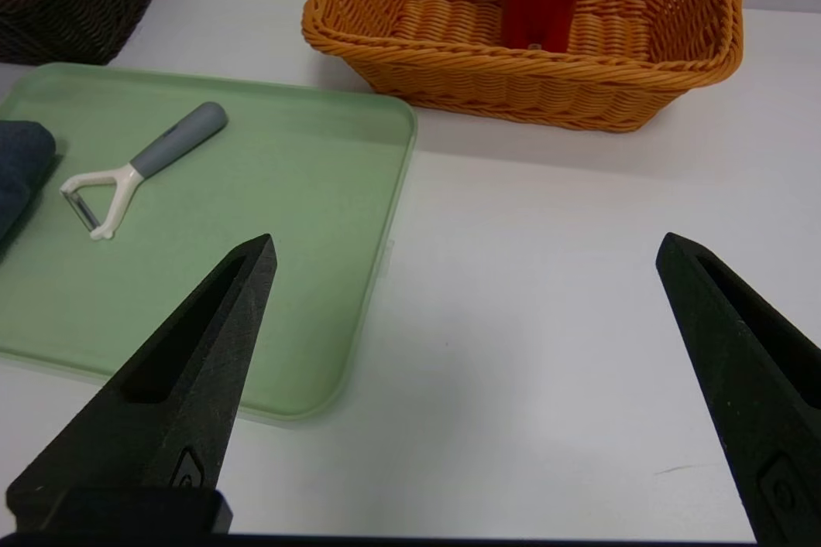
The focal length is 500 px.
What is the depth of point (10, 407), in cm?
33.0
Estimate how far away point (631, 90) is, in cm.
32.8
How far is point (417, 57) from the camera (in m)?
0.33
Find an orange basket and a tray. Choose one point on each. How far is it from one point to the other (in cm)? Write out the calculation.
Orange basket: pixel (605, 93), depth ≈ 34.4 cm
Tray: pixel (295, 176), depth ≈ 39.8 cm
Difference in the image plane ≈ 23.1 cm
Depth difference = 39.8 − 34.4 = 5.4 cm
Distance = √(difference in the image plane² + depth difference²) = √(23.1² + 5.4²) = 23.7 cm
